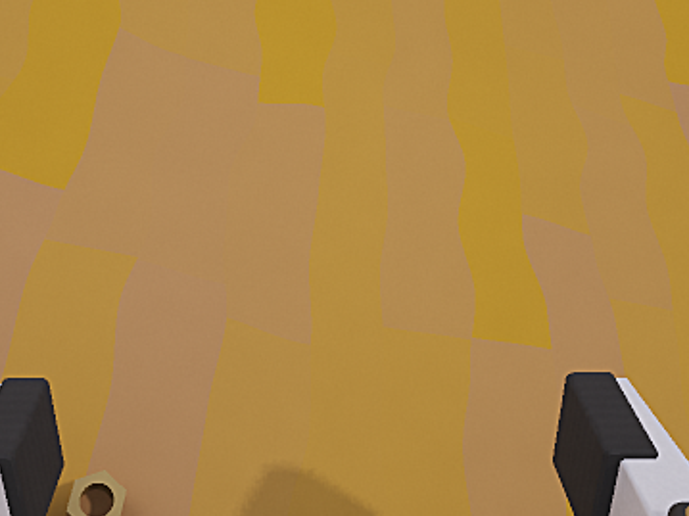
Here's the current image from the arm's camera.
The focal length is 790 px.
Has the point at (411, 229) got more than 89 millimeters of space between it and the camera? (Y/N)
Y
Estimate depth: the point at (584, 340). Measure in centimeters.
20.6 centimeters.
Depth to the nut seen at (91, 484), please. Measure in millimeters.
147 millimeters.
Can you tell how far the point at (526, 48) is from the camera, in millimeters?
255 millimeters.
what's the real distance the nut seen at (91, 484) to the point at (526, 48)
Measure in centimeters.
About 18.7 centimeters.
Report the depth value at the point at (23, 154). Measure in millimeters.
Close to 180 millimeters.
